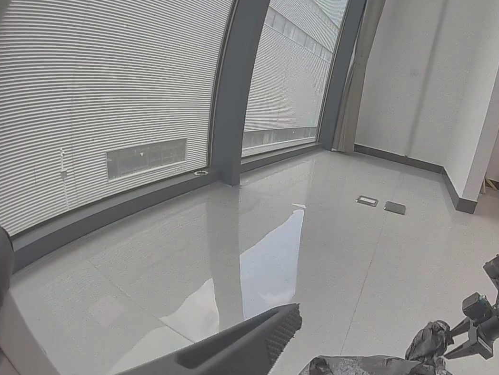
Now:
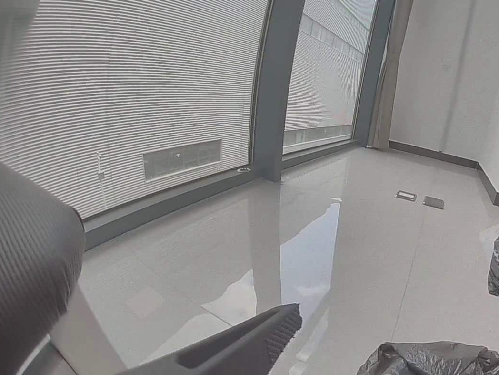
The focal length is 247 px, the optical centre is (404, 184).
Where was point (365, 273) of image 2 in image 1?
[319, 281]
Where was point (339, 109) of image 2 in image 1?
[306, 111]
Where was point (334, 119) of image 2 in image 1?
[301, 120]
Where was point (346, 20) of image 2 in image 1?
[319, 21]
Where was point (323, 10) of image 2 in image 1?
[297, 9]
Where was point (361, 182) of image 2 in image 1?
[323, 186]
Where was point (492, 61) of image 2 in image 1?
[461, 68]
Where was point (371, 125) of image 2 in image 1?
[336, 128]
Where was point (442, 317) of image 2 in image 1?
[395, 325]
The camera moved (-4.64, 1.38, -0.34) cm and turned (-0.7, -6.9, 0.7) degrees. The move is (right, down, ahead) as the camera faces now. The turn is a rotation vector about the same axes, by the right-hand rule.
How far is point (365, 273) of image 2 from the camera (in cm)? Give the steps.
Match in image 1: (319, 281)
Lens distortion: too large to triangulate
Depth by eye ≈ 72.3 cm
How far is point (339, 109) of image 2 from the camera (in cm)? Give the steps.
Match in image 1: (306, 111)
Lens distortion: too large to triangulate
Depth by eye ≈ 211.4 cm
